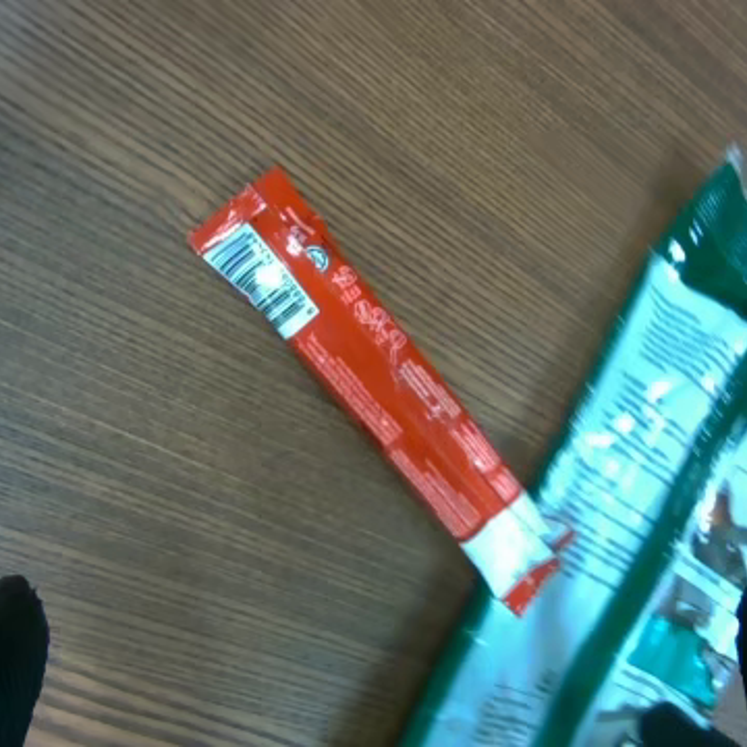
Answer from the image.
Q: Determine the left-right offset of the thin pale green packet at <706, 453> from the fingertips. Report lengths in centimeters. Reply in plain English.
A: For the thin pale green packet at <706, 453>: 11.9 cm right.
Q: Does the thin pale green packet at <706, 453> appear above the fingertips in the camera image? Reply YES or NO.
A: YES.
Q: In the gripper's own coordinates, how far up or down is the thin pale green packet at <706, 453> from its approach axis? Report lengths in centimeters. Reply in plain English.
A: The gripper's vertical error to the thin pale green packet at <706, 453>, expressed in its own frame, is 6.8 cm down.
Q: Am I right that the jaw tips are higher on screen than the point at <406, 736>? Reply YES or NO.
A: YES.
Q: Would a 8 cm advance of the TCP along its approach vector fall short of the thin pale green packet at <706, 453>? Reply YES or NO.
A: YES
